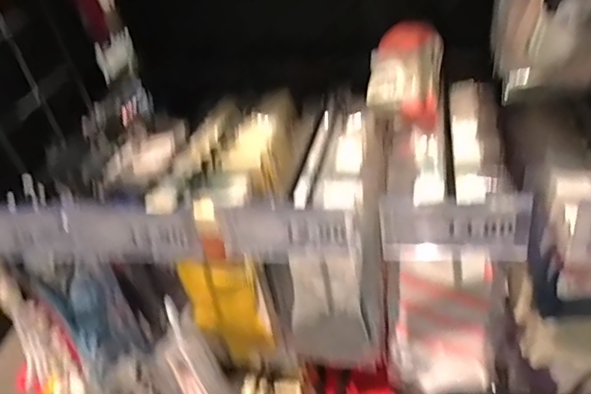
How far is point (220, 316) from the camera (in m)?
0.560
